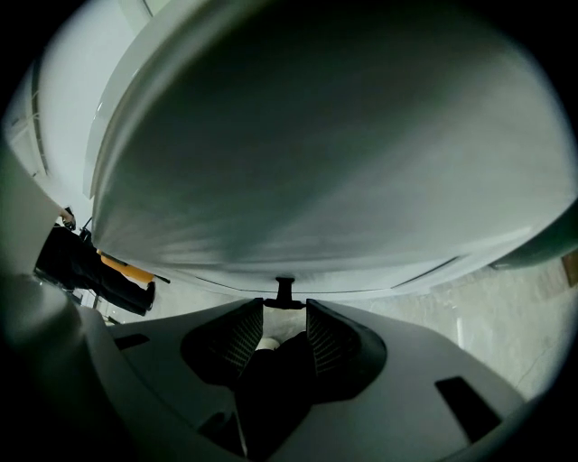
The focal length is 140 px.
- depth to the surface at (281, 336): 19.1 inches
- depth to the surface at (201, 304): 27.4 inches
- depth to the surface at (373, 300): 18.4 inches
- real distance the surface at (281, 336) to the surface at (201, 304): 21.3 inches
